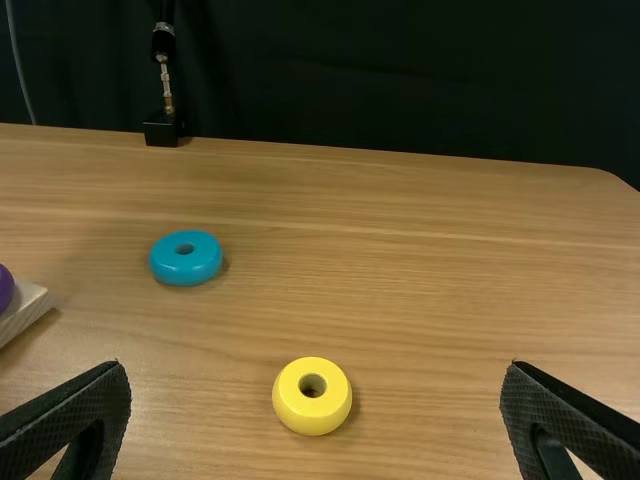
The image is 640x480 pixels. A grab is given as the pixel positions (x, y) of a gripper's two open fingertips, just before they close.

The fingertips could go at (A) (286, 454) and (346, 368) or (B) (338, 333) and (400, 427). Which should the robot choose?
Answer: A

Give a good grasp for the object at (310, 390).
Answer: [[256, 396], [366, 410]]

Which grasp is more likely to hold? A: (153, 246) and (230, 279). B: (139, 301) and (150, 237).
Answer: A

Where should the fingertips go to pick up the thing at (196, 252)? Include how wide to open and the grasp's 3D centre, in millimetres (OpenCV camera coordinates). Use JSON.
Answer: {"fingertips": [[137, 271], [233, 256]], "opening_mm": 83, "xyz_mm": [-113, 20, 347]}

